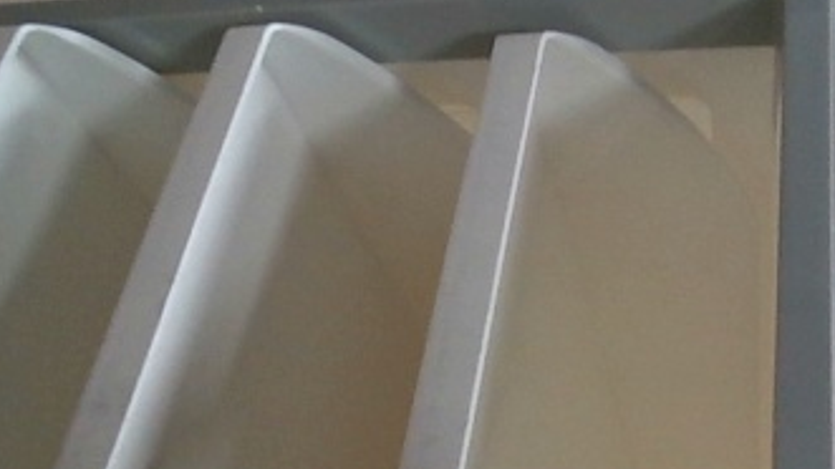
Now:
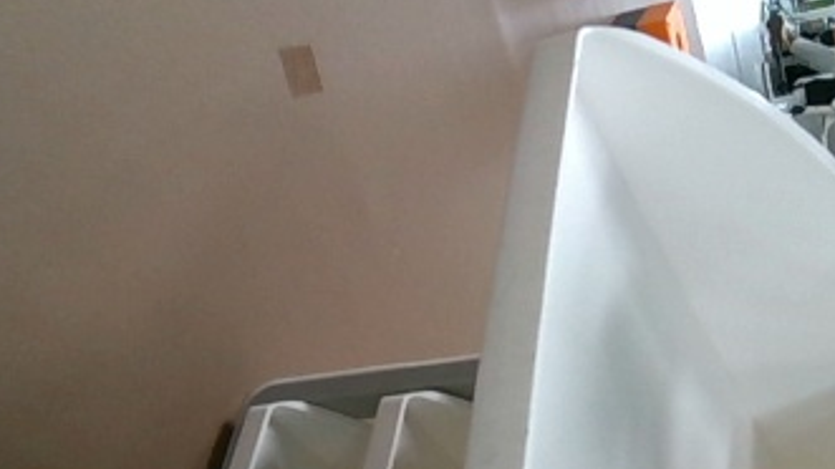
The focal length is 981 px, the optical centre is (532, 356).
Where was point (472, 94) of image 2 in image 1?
out of view
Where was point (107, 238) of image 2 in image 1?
out of view
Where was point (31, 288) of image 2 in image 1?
out of view
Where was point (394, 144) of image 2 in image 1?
out of view
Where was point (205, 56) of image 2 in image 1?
out of view
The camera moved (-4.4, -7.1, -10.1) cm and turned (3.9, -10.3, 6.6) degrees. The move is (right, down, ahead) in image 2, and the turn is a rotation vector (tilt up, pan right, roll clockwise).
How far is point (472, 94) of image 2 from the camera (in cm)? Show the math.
In image 1: out of view, so can't triangulate
Depth ≈ 67.7 cm
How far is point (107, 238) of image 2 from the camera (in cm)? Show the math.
In image 1: out of view, so can't triangulate
Depth ≈ 36.4 cm
